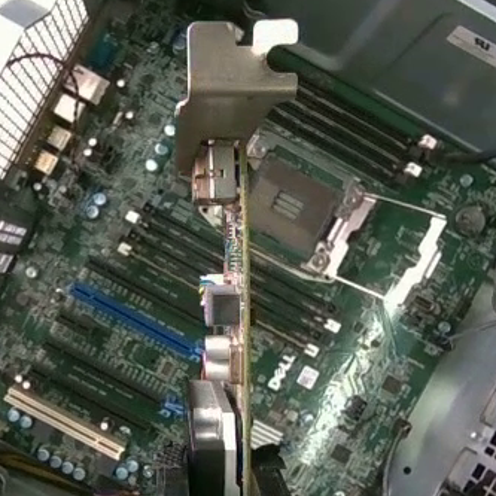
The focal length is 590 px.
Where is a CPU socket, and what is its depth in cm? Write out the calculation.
Pixel: (307, 203)
Endpoints: (270, 237), (304, 173)
Apparent span = √((304 - 270)² + (237 - 173)²) = 72 px
Actual span ≈ 4.9 cm
Depth = focal length · actual span / apparent span = 590 · 4.9 / 72 = 40.2 cm
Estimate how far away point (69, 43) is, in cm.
34.0
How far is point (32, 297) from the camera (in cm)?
39.2
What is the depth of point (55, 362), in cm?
39.2
